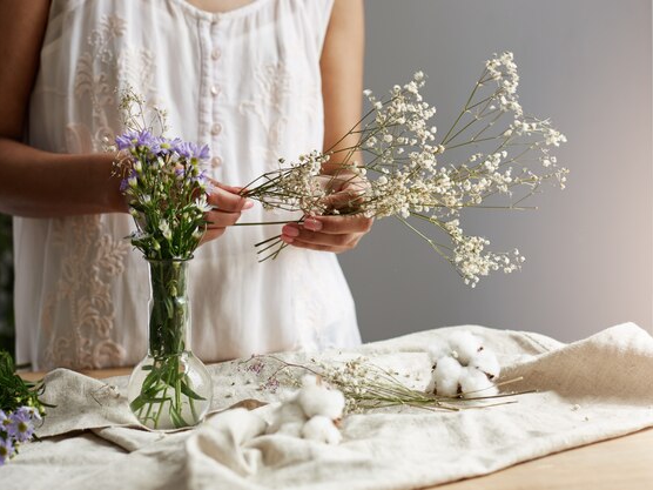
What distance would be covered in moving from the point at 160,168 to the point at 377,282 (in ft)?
4.57

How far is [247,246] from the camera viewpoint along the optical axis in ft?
5.21

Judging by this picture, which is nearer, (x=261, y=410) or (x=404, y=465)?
(x=404, y=465)

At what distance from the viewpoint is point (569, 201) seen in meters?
2.04

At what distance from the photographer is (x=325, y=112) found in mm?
1742

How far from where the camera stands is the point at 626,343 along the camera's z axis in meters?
1.18

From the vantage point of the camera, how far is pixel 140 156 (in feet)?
3.21

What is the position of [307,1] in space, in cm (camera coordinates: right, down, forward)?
(-4, -47, 166)

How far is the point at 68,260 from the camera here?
1554 millimetres

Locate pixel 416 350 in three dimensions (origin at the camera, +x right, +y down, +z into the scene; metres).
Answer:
(0.15, 0.17, 1.43)

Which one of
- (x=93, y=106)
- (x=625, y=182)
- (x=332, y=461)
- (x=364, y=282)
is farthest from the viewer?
(x=364, y=282)

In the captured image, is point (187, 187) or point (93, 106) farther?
point (93, 106)

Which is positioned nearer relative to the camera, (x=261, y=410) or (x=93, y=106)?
(x=261, y=410)

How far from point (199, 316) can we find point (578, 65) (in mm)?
1062

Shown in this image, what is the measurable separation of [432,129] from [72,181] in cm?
57

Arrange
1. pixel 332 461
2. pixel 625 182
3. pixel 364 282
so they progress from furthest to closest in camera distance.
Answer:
pixel 364 282, pixel 625 182, pixel 332 461

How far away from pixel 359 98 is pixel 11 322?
94.8 inches

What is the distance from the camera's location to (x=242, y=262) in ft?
5.20

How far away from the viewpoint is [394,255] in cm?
230

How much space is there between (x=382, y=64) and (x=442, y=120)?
0.78 ft

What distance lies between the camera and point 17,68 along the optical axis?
146cm

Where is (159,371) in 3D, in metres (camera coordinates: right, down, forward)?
(-0.19, 0.15, 1.01)

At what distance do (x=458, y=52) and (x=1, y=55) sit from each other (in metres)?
1.16
